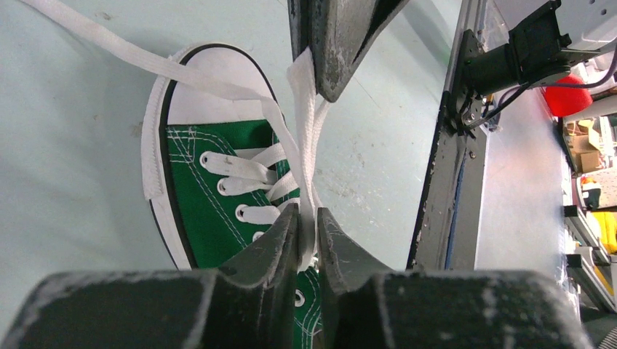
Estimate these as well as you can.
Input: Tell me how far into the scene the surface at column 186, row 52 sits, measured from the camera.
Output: The surface at column 186, row 52 sits 0.177 m from the camera.
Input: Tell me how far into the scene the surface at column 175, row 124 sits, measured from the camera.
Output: The surface at column 175, row 124 sits 0.166 m from the camera.
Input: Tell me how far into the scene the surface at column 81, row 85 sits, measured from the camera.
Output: The surface at column 81, row 85 sits 0.170 m from the camera.
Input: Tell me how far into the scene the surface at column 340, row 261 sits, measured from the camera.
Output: The surface at column 340, row 261 sits 0.083 m from the camera.
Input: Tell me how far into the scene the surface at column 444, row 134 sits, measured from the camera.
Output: The surface at column 444, row 134 sits 0.422 m from the camera.
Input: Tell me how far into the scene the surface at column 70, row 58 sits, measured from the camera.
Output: The surface at column 70, row 58 sits 0.170 m from the camera.
